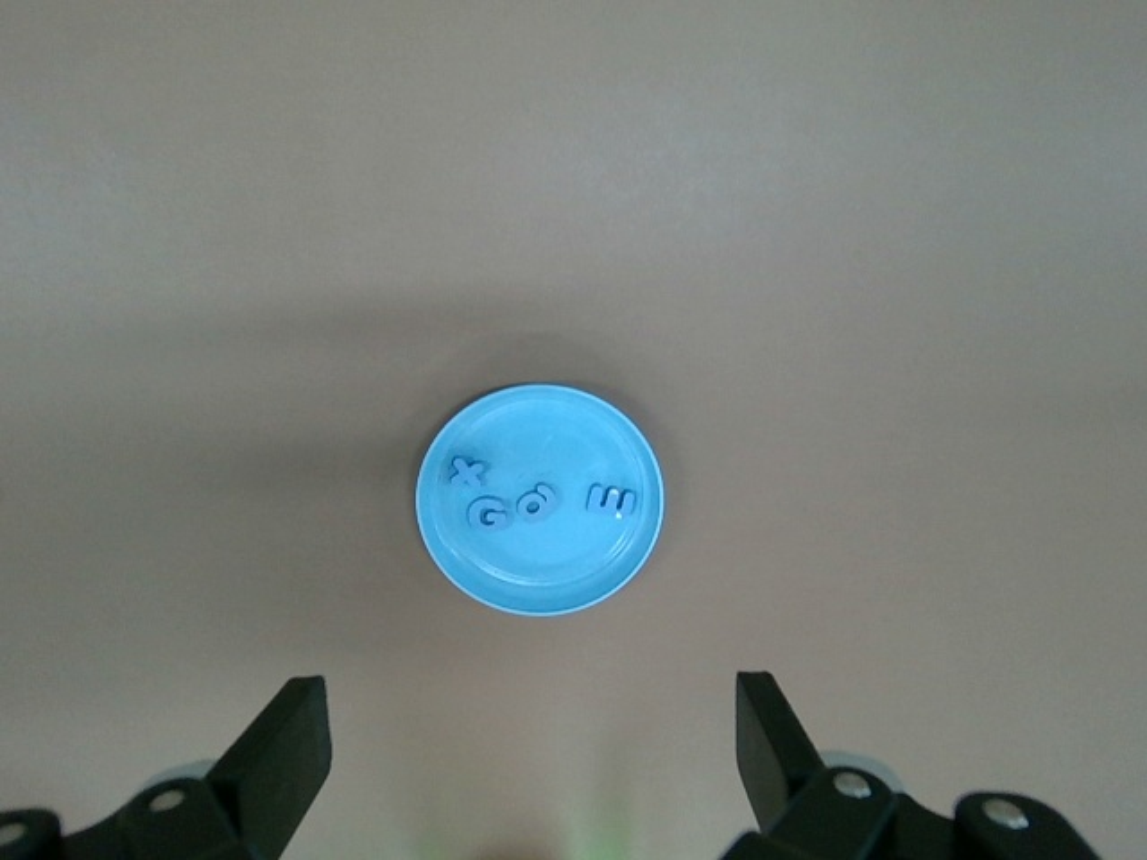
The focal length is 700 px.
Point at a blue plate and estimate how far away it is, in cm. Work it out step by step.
Pixel: (540, 581)
Endpoints: (416, 499), (664, 499)
Apparent span = 664 − 416 = 248 px
Actual span ≈ 19.7 cm
Distance = focal length × actual span / apparent span = 700 × 19.7 / 248 = 55.6 cm
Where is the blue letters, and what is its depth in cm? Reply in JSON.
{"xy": [534, 504], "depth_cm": 57.2}
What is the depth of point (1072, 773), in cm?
67.6
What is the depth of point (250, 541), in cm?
57.6
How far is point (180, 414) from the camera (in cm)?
54.4
